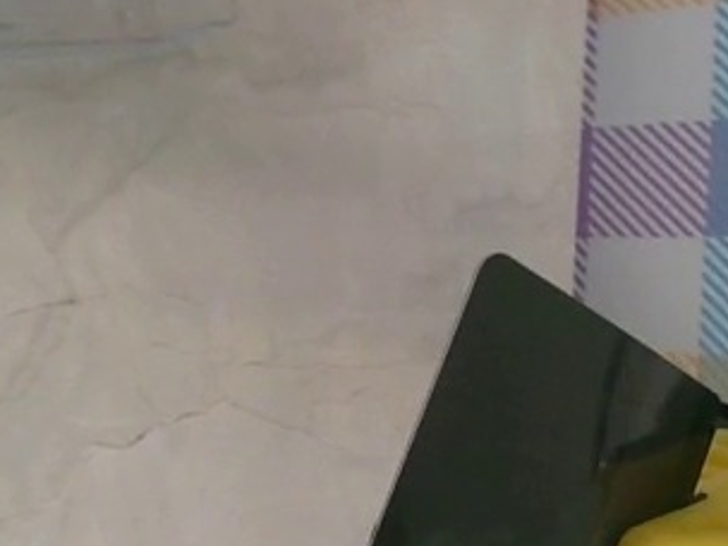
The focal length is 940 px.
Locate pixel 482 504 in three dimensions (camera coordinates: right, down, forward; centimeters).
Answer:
(1.4, 2.7, 10.8)

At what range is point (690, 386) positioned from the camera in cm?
12.3

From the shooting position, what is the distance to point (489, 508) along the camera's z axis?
0.356ft

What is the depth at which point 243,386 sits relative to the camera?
0.35m

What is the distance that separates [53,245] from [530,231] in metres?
0.40

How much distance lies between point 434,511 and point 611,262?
0.68 metres

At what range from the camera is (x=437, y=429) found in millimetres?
105

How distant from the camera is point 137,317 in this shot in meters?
0.30

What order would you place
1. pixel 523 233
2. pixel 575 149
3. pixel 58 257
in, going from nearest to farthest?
1. pixel 58 257
2. pixel 523 233
3. pixel 575 149

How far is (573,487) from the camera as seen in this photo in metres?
0.11

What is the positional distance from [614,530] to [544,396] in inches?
0.87

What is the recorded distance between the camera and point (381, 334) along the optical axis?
1.462 ft

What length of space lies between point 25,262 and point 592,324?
19.5 centimetres

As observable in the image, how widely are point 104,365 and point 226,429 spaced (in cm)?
6.9

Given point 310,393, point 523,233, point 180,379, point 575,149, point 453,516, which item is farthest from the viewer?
point 575,149

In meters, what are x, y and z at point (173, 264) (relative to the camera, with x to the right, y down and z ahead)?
(-0.065, -0.002, 0.317)

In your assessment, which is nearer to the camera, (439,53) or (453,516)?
(453,516)

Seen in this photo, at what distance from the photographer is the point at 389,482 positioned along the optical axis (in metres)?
0.45

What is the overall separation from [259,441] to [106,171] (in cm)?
12.7

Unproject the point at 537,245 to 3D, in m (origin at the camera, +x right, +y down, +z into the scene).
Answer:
(0.113, -0.017, 0.626)

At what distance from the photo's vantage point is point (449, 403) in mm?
105

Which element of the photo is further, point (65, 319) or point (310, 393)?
point (310, 393)
